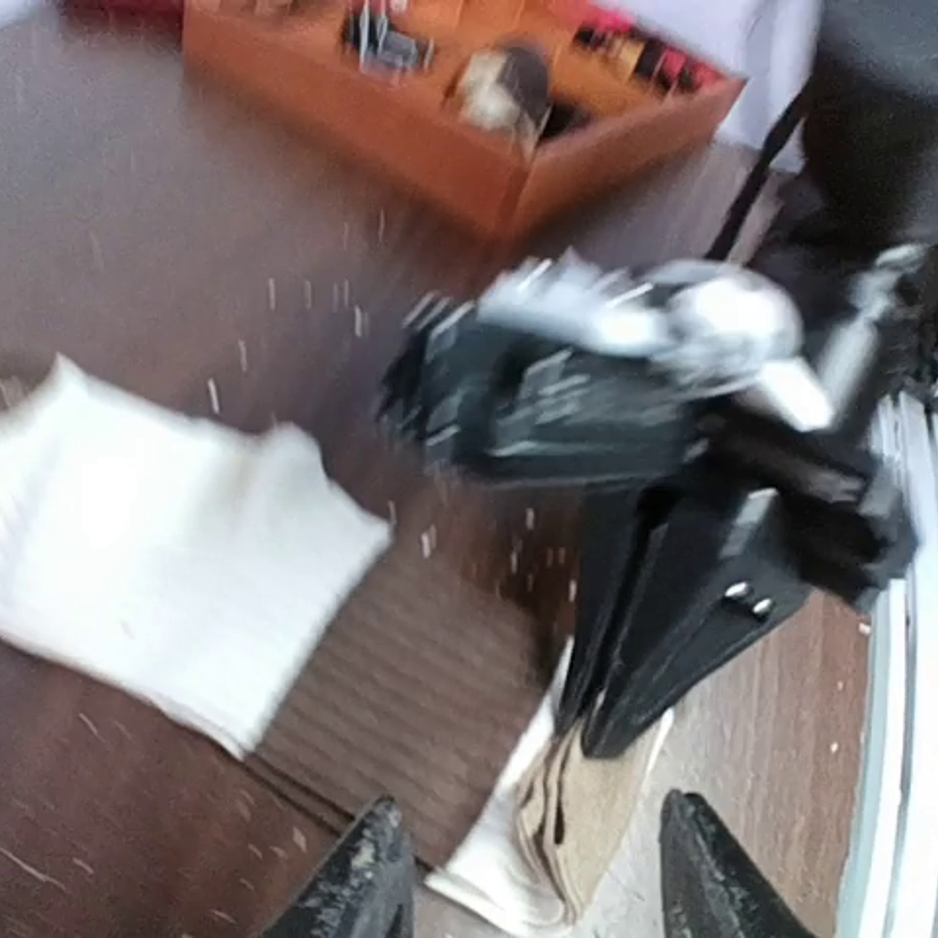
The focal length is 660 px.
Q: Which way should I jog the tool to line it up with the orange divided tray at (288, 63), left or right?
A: Left.
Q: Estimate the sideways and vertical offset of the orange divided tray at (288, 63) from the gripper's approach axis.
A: 13.6 cm to the left; 17.3 cm up.
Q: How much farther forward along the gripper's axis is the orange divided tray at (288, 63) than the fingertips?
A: 29.3 cm.
